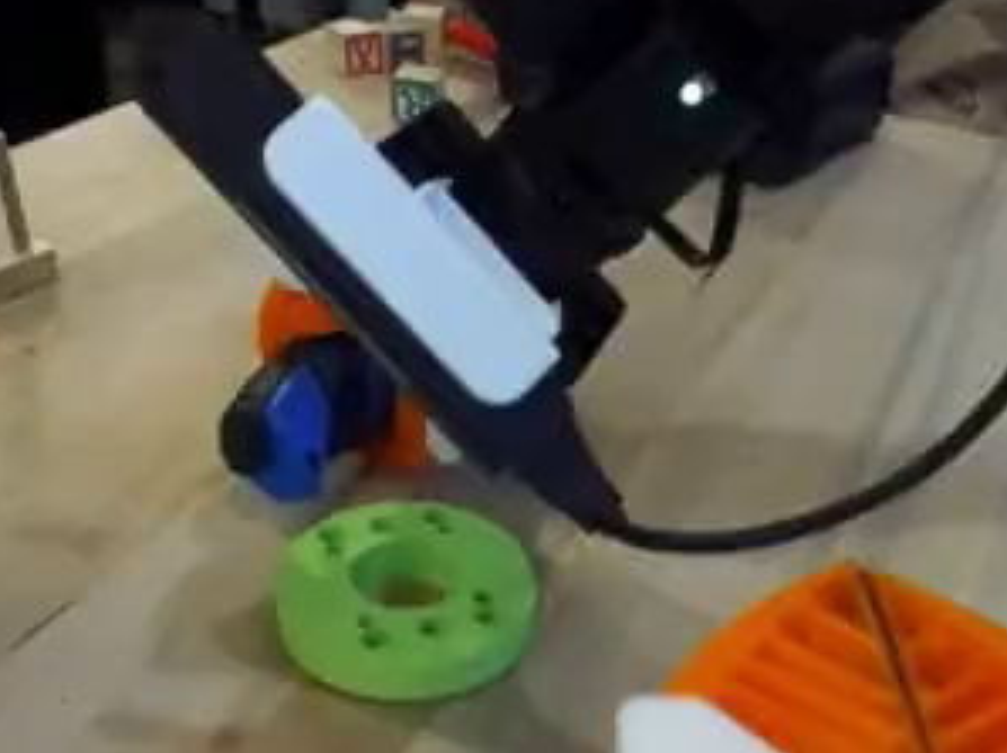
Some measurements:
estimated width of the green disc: 9 cm
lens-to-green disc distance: 43 cm
